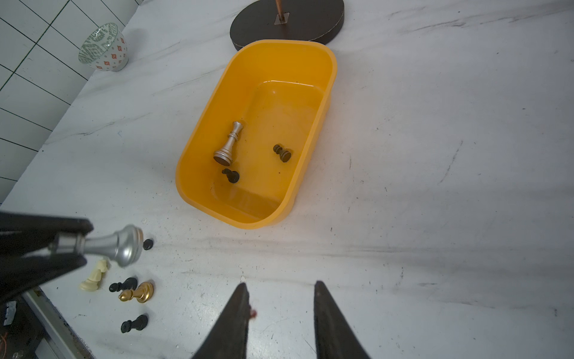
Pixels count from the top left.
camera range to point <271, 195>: 28.2 cm
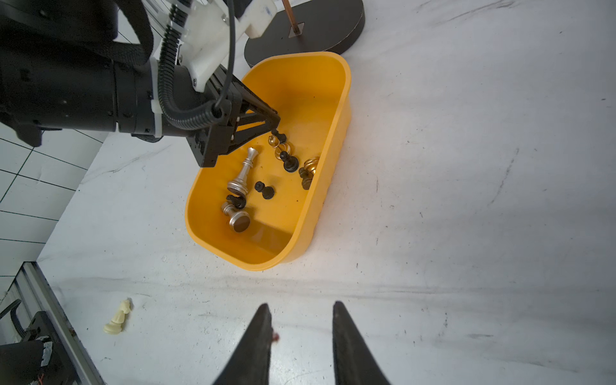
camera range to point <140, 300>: 33.8 cm
